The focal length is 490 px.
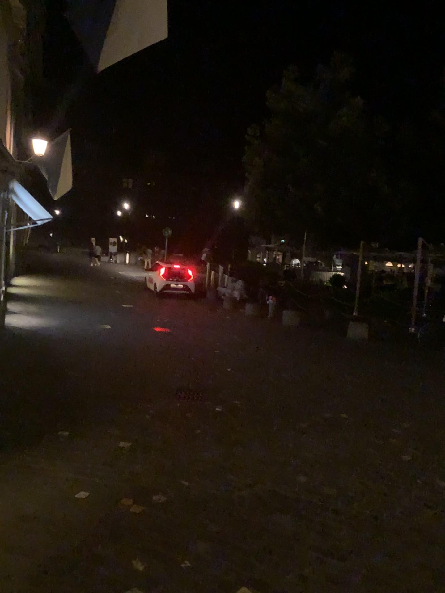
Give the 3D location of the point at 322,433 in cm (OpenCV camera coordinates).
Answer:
(100, 142, 489)

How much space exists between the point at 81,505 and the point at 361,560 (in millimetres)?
1735

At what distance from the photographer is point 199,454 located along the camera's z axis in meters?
4.18

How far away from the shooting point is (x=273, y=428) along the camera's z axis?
4957 mm

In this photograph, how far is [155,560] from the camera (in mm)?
2617

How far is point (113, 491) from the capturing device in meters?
3.39

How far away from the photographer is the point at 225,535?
293 centimetres

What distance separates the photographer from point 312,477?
3.86m

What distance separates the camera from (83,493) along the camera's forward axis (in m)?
3.32

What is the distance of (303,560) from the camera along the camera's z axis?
2.74m

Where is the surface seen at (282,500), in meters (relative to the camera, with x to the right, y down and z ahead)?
(0.42, 1.46, 3.43)

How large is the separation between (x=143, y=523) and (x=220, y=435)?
5.76 feet

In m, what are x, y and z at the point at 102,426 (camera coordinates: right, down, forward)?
(-1.13, 1.29, 4.66)

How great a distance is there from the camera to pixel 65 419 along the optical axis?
473 cm
